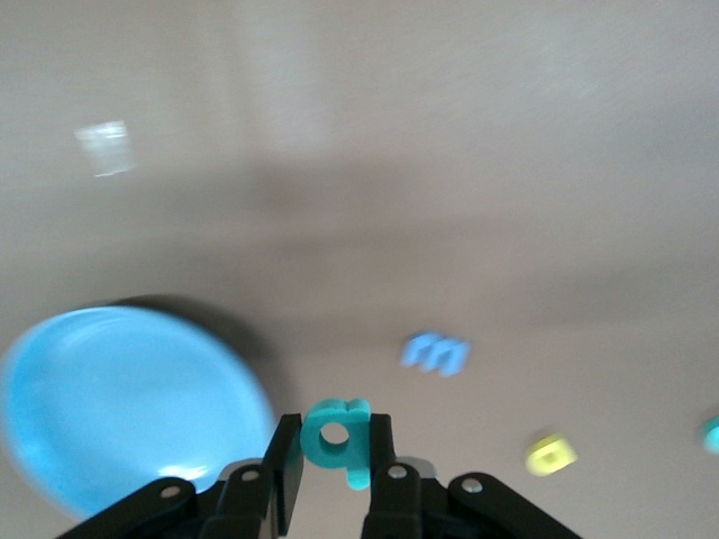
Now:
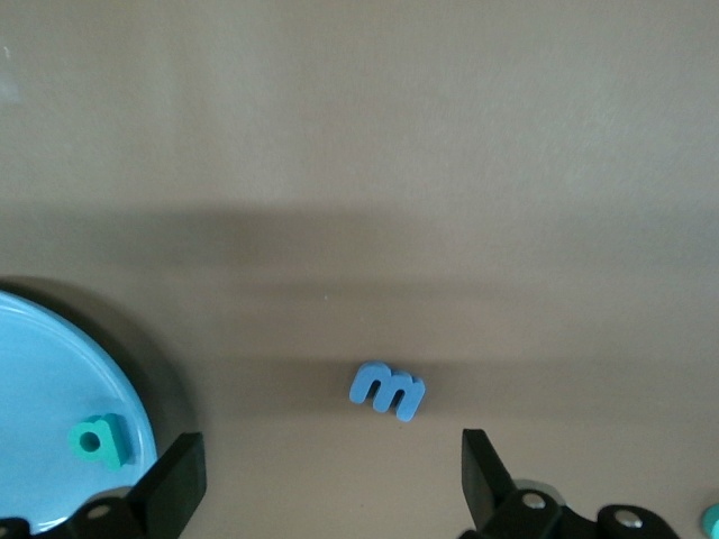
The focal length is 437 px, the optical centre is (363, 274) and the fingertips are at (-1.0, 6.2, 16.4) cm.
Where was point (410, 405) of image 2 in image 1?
[453, 363]
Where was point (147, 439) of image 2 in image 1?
[263, 405]
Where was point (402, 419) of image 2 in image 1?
[448, 373]
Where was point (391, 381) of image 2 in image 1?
[436, 346]
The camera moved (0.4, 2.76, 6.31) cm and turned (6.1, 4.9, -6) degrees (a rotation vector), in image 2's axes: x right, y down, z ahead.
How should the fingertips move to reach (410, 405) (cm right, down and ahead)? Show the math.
Same point in image 1: (453, 363)
Lens distortion: small
Without the rotation = (453, 363) rotated by (-6.1, -4.9, 6) degrees = (404, 418)
Disparity in y = 418 - 405 = 13 px
Pixels from centre = 418 - 274 = 144 px
Depth = (focal length * move down - pixels from centre * move ahead) / disparity = (437 * 2.76 - 144 * 6.31) / 13 = (1206.12 - 908.64) / 13 = 297.48 / 13 = 22.9 cm
Right of the camera = (x - centre x) * depth / focal length = (410 - 363) * 22.9 / 437 = 2.5 cm
Down from the camera = (y - centre y) * depth / focal length = (405 - 274) * 22.9 / 437 = 6.9 cm
Offset = (right, down, depth) - fingertips = (2.5, 6.9, 22.9) - (-1.0, 6.2, 16.4) = (3.5, 0.7, 6.5) cm
If I closed now, would that point be between the fingertips? no
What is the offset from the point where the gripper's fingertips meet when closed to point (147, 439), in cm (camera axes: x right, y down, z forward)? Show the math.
Same point in image 1: (263, 405)
Lens distortion: small
Without the rotation = (263, 405) rotated by (-6.1, -4.9, 6) degrees = (201, 448)
Disparity in x = 201 - 147 = 54 px
Pixels from centre = 201 - 363 = -162 px
Depth = (focal length * move right - pixels from centre * move ahead) / disparity = (437 * 0.4 - (-162) * 6.31) / 54 = (174.8 - (-1022.22)) / 54 = 1197.02 / 54 = 22.2 cm
Right of the camera ≈ -11.1 cm
Down from the camera ≈ 8.5 cm
Offset = (right, down, depth) - fingertips = (-11.1, 8.5, 22.2) - (-1.0, 6.2, 16.4) = (-10.1, 2.3, 5.8) cm
If I closed now, would that point be between the fingertips? no
